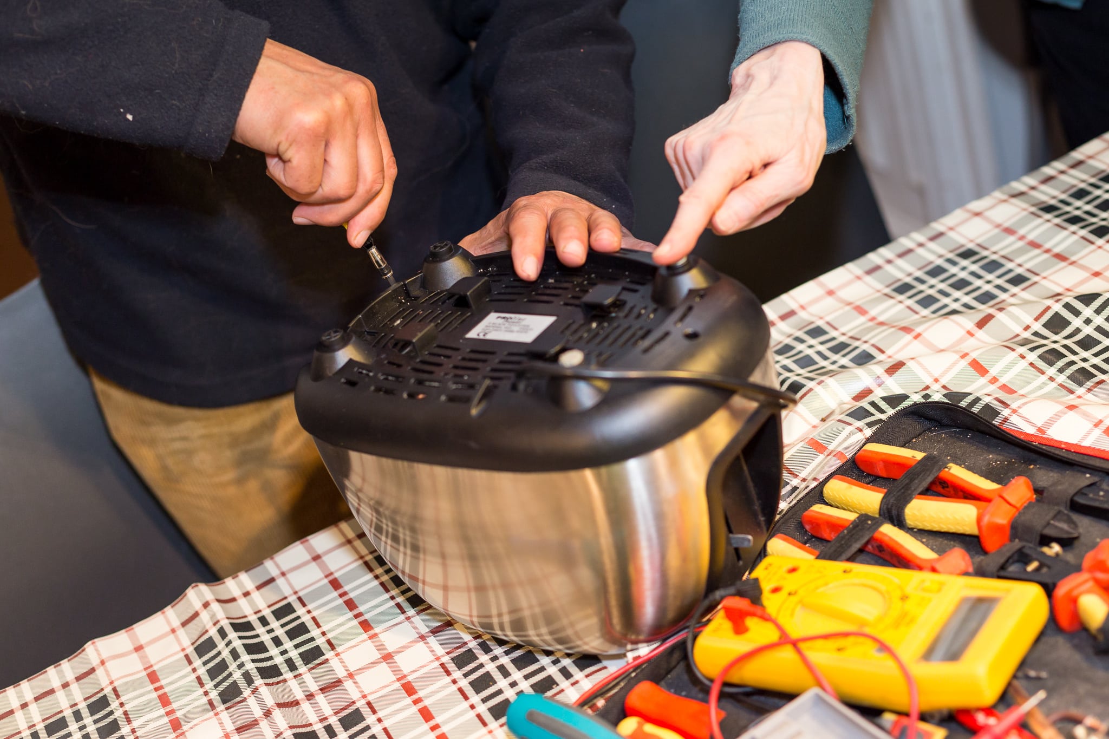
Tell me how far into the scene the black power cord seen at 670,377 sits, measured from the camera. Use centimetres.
59.9 cm
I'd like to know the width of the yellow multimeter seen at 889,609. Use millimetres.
69 mm
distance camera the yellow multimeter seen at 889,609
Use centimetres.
63.1 cm
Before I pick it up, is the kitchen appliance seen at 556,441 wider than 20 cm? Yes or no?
yes
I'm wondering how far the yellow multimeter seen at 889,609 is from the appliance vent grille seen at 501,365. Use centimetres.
23.7 cm
